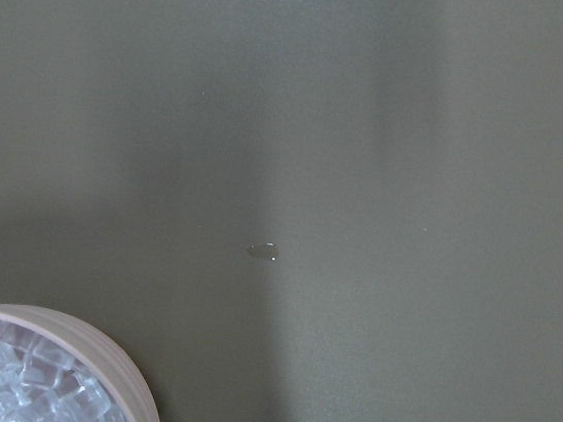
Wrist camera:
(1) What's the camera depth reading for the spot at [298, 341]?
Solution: 33.2 centimeters
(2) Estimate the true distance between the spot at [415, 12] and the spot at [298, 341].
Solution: 23.3 centimeters
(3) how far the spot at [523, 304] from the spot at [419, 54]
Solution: 17.9 centimeters
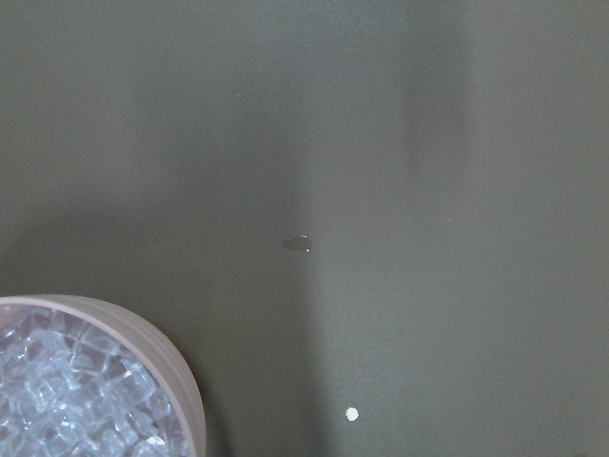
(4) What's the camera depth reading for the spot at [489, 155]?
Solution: 30.6 centimeters
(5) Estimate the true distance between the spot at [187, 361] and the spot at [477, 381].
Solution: 21.7 centimeters
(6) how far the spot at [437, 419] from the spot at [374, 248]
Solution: 13.5 centimeters
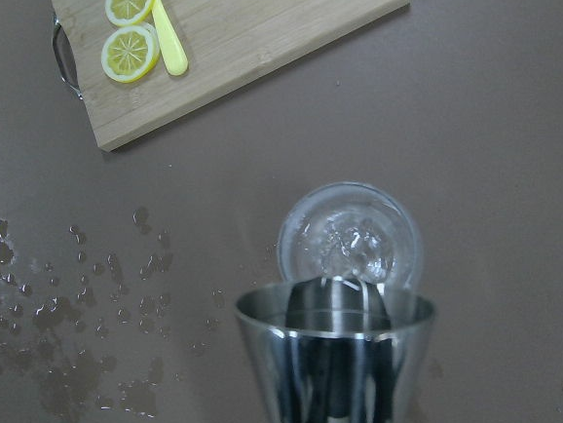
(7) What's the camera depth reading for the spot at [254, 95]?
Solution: 43.9 centimeters
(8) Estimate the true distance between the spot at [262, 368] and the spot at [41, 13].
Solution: 47.9 centimeters
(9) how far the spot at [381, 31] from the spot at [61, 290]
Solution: 39.8 centimeters
